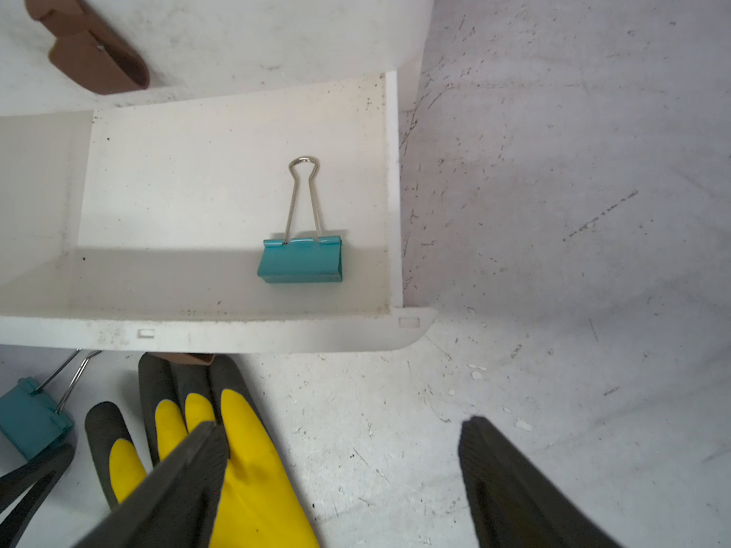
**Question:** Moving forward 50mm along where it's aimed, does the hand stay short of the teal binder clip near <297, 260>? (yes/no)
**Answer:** yes

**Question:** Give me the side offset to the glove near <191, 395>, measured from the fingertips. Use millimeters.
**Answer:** 91mm left

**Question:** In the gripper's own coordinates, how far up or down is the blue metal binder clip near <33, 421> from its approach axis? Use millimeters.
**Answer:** 116mm down

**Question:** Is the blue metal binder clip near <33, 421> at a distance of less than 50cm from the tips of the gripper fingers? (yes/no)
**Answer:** yes

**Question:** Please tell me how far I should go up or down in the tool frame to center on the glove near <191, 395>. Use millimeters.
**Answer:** 76mm down

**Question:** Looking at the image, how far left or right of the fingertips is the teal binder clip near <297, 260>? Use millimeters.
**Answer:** 27mm left

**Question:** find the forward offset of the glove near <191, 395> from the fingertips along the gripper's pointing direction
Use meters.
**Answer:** 0.078m

